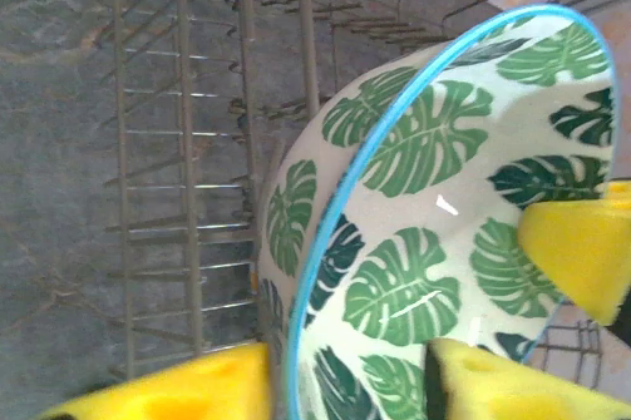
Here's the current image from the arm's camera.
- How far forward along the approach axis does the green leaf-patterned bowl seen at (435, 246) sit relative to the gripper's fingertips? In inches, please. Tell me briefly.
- It's 3.0 inches.
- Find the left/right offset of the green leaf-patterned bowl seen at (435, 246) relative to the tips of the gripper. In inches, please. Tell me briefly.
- From here, 1.2 inches right.
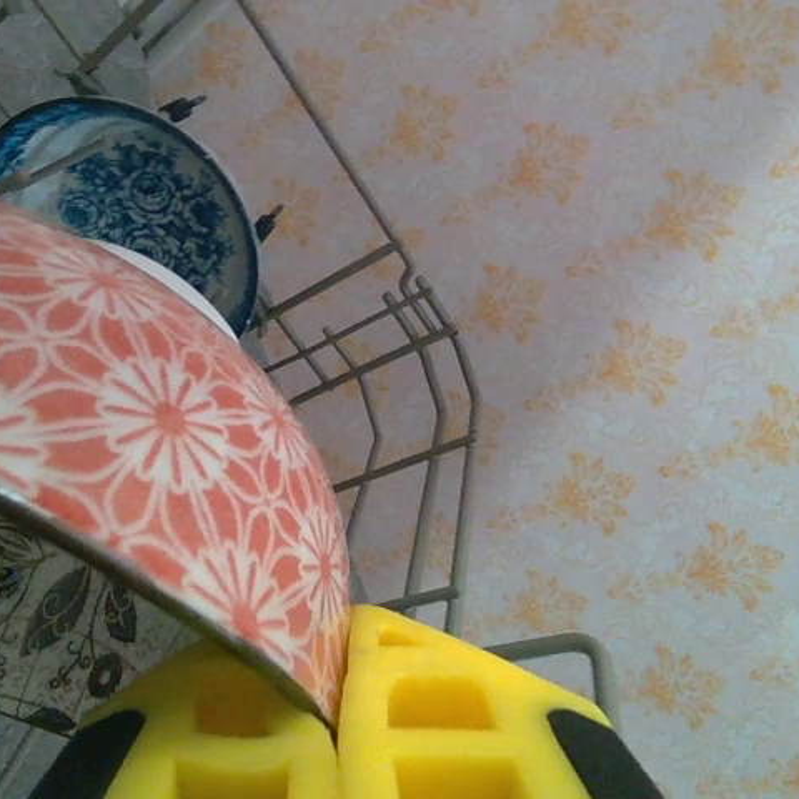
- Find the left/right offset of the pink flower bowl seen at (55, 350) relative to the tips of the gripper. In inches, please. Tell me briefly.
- From here, 1.0 inches left.
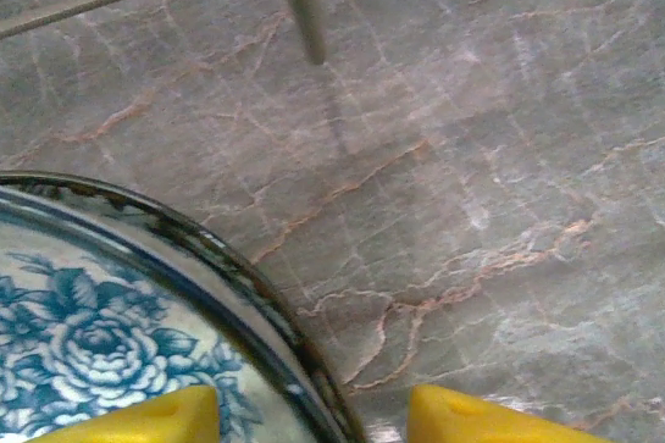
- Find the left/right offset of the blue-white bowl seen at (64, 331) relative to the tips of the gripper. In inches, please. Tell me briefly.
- From here, 2.0 inches left.
